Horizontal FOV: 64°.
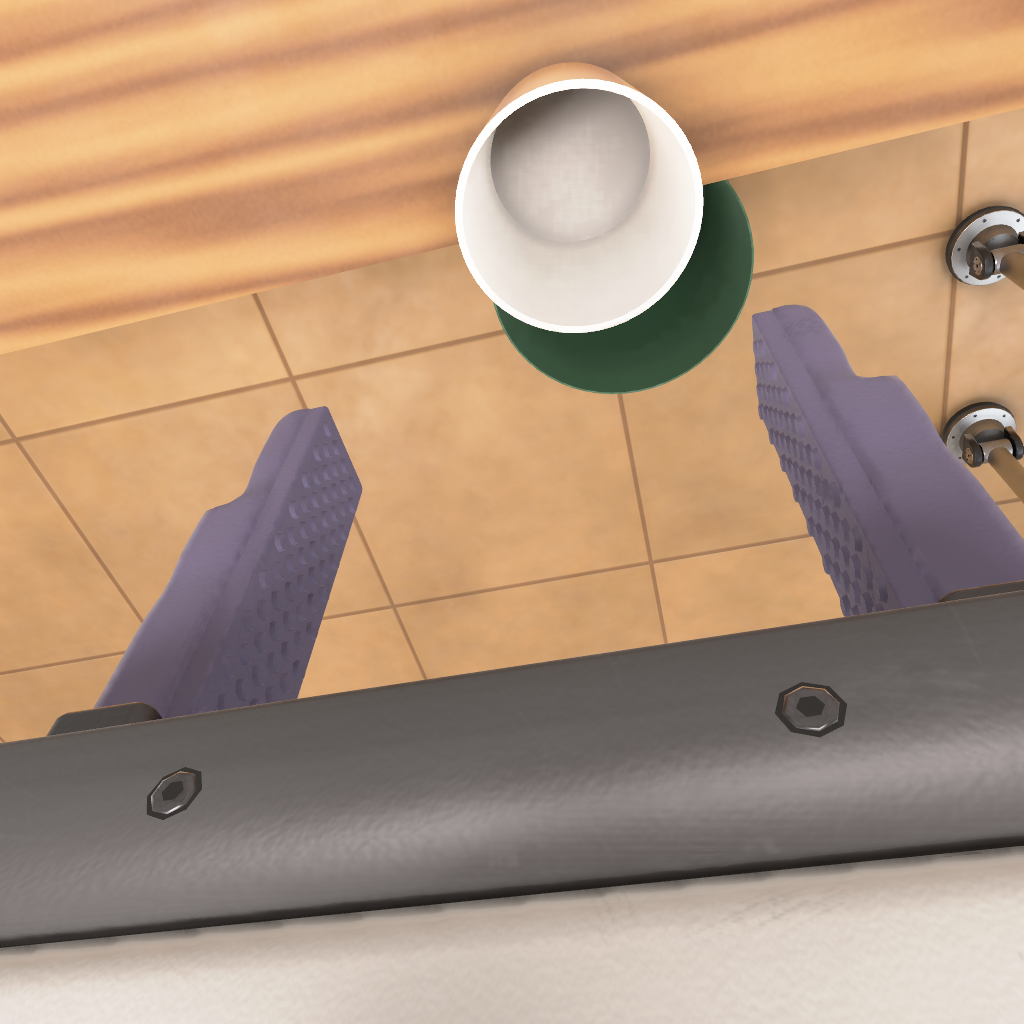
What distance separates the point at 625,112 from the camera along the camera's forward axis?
258mm

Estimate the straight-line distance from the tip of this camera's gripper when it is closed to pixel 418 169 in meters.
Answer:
0.16

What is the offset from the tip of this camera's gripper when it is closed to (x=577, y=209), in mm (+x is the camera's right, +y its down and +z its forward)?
(17, -83, 124)

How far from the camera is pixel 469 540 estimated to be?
1.33 m

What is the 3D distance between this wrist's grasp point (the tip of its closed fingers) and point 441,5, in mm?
170

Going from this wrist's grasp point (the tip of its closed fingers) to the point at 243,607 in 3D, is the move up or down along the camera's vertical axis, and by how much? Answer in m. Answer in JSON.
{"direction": "down", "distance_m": 0.032}

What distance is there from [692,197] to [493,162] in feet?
0.26

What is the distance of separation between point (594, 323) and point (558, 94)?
7.9cm

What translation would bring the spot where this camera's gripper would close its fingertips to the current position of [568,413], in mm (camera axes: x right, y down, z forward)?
(77, -124, 1033)

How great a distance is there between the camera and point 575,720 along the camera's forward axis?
0.06m

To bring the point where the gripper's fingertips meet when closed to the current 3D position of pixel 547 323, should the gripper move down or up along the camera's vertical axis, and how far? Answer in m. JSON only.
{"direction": "up", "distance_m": 0.035}

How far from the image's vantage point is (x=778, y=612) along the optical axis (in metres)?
1.41

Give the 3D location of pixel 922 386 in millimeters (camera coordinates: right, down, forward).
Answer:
(579, -177, 1147)

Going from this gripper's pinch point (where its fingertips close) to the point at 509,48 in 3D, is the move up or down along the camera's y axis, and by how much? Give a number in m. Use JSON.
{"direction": "up", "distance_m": 0.126}

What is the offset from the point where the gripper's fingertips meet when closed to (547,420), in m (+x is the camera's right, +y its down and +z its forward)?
(0.047, -0.115, 1.040)

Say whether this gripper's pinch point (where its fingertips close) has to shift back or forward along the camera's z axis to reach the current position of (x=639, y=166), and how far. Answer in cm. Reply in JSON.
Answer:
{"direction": "forward", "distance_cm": 11.6}

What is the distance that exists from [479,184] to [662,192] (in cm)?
5.6

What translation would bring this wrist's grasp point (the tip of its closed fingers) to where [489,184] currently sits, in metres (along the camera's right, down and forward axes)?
(-0.013, -0.087, 0.113)

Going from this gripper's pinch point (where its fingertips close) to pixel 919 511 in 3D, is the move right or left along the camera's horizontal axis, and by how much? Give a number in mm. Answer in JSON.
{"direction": "right", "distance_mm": 39}

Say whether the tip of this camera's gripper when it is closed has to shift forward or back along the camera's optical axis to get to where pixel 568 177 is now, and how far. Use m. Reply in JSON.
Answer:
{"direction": "forward", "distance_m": 0.118}
